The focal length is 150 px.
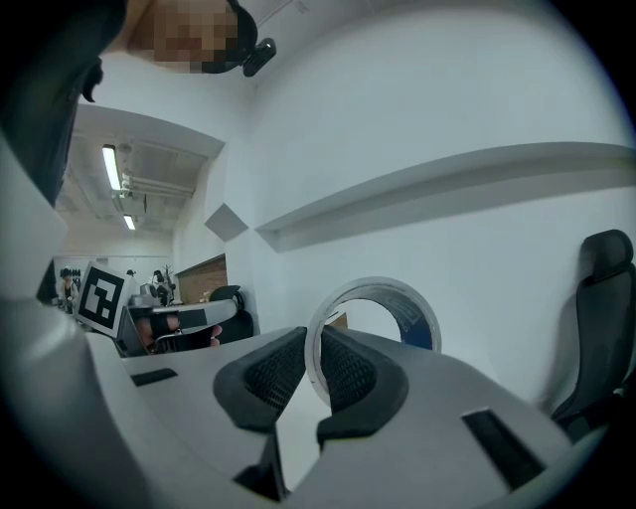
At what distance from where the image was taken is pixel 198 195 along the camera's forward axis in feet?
6.401

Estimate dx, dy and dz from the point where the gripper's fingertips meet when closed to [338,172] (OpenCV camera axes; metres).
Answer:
(0.084, -0.349, 0.412)

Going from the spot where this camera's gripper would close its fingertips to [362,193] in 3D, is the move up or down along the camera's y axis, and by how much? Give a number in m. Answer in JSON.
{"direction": "up", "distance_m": 0.282}

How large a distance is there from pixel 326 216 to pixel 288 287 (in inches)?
18.77

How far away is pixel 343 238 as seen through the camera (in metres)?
0.681

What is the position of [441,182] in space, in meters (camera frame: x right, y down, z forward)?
(0.461, -0.258, 0.434)

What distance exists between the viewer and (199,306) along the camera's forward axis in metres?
0.133

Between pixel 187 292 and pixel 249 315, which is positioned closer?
pixel 249 315

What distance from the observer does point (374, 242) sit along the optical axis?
60.0 centimetres

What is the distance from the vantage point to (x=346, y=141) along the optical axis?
1.630 feet

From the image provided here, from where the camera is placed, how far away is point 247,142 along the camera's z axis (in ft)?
2.854

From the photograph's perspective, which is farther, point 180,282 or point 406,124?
point 180,282

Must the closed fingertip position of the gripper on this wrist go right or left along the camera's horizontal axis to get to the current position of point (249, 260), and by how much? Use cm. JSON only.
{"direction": "left", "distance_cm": 37.7}

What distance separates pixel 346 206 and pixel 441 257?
44.7 cm

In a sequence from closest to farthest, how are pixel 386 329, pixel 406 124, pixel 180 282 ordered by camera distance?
pixel 406 124
pixel 386 329
pixel 180 282

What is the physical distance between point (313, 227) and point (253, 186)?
46.4cm

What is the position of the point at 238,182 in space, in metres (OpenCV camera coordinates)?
(-0.472, -0.412, 0.784)

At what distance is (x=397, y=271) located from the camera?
21.48 inches

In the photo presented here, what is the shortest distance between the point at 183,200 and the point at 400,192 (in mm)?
4391

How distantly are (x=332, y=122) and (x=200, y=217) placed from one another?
2114 mm

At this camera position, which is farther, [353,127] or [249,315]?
[249,315]

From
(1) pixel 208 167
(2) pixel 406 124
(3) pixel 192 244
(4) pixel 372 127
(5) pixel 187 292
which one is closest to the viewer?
(2) pixel 406 124

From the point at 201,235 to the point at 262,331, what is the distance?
166.2 centimetres

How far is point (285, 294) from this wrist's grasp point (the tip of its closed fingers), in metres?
0.842

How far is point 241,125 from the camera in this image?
89.3 cm

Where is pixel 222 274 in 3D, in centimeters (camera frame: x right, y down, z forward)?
(-107.4, 25.9, 151.3)

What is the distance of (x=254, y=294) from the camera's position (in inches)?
30.57
